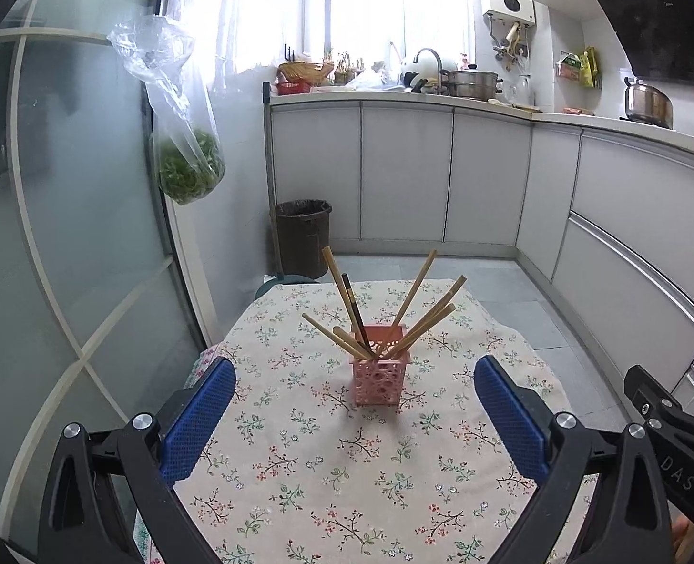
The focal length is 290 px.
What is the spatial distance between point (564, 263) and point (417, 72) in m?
1.071

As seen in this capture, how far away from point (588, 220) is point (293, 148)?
1225 millimetres

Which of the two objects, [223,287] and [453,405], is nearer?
[453,405]

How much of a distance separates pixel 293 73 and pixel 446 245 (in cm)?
111.6

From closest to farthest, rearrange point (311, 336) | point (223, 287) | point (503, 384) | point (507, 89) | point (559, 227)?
point (503, 384) < point (311, 336) < point (223, 287) < point (559, 227) < point (507, 89)

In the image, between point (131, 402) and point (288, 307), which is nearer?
point (131, 402)

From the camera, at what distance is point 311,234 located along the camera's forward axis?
1.142m

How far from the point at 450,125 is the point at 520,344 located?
1.004 meters

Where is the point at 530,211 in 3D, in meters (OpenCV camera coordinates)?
(0.864, -0.329, 1.162)

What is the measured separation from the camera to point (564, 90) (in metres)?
1.044

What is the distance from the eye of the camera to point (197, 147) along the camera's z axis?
0.279 meters

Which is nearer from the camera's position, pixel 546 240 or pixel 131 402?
pixel 131 402

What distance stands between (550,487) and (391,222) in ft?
4.453

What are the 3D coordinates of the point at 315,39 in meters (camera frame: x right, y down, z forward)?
(-0.226, -1.601, 1.445)

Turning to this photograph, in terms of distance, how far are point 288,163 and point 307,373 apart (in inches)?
41.45

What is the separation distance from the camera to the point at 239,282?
0.984 meters

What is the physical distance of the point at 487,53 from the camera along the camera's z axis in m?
1.257

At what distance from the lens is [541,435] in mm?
60

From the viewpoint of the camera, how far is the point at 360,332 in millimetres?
404

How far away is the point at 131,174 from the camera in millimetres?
325

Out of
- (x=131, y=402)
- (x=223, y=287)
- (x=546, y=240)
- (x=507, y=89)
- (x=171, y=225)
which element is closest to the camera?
(x=131, y=402)

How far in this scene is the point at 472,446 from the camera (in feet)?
1.072

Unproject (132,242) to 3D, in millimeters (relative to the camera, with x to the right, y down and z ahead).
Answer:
(-317, -56, 346)
